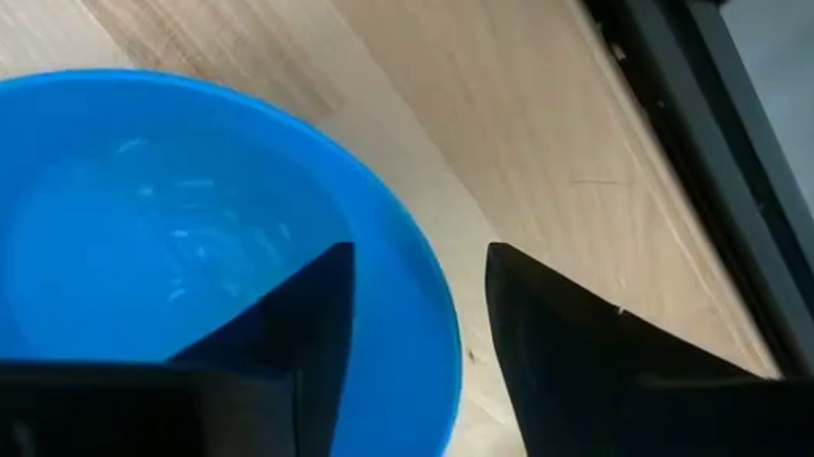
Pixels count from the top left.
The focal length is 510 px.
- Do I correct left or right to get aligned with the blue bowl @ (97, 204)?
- left
